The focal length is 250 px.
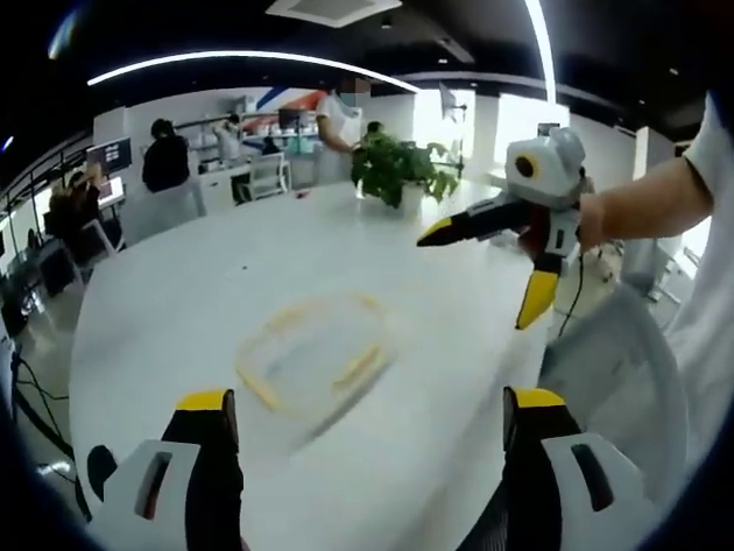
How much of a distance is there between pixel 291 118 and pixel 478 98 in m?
3.901

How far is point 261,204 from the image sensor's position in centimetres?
96.8

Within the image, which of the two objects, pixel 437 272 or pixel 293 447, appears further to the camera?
pixel 437 272

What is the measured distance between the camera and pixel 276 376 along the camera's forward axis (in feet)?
0.921

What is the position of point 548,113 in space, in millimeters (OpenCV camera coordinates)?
(3583, -3223, 3082)

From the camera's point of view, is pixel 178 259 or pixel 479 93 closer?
pixel 178 259

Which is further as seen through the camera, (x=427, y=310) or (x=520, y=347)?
(x=427, y=310)

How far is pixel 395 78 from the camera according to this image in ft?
13.599

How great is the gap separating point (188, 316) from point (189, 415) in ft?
1.266

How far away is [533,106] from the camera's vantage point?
3.231 m

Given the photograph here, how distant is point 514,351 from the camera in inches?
12.56

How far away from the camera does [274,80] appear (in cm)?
358.8

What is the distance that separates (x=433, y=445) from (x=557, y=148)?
318 millimetres

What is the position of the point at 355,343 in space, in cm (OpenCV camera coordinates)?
(-1.6, 9.5, 33.9)

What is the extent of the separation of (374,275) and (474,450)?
1.200ft

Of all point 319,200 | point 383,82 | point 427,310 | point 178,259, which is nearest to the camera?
point 427,310

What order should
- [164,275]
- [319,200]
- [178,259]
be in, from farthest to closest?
1. [319,200]
2. [178,259]
3. [164,275]

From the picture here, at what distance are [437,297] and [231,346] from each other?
357 millimetres

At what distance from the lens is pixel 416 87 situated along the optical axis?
446.4 centimetres

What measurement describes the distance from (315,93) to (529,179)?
611.0 cm

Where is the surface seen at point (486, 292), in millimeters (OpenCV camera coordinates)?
(238, 35, 452)

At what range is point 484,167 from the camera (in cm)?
451.2

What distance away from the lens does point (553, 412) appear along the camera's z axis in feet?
0.209
